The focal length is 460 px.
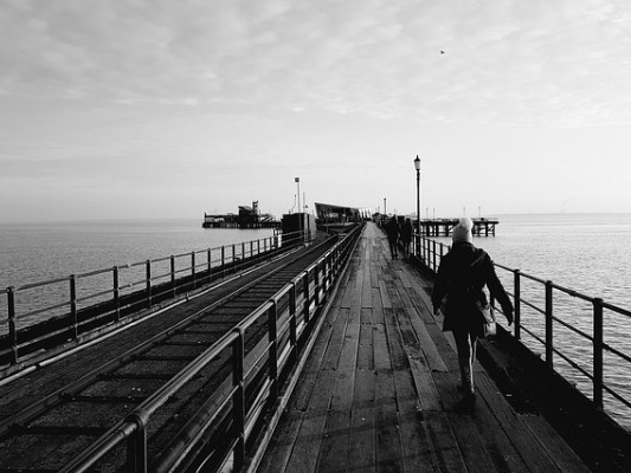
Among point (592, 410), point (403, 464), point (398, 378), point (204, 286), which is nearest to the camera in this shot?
point (403, 464)

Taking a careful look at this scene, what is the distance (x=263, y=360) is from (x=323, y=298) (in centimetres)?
468

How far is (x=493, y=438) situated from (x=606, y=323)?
16730 mm

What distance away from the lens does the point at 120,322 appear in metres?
9.68

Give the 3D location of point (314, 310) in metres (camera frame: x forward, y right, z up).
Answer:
(9.18, -0.02, -1.48)

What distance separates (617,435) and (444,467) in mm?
1712

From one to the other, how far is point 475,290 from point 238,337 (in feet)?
8.06

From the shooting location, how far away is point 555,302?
2129 cm

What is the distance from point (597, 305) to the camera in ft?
14.4

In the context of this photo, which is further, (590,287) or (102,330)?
(590,287)

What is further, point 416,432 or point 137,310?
point 137,310

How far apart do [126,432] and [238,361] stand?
5.67 ft

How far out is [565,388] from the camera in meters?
5.03

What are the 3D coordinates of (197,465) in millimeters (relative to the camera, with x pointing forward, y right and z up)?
(3905, -997, -1935)

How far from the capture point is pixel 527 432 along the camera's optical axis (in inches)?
164

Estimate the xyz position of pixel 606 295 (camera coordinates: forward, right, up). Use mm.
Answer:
(24157, 15587, -3147)

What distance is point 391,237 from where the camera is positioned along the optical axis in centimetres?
2250

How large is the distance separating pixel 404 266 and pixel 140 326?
11509 mm

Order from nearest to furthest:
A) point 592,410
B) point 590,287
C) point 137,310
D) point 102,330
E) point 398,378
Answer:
point 592,410 < point 398,378 < point 102,330 < point 137,310 < point 590,287

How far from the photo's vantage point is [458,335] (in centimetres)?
477

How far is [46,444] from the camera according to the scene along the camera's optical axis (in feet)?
14.4

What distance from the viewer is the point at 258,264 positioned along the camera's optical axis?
21.9 m

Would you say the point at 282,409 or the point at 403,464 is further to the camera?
the point at 282,409
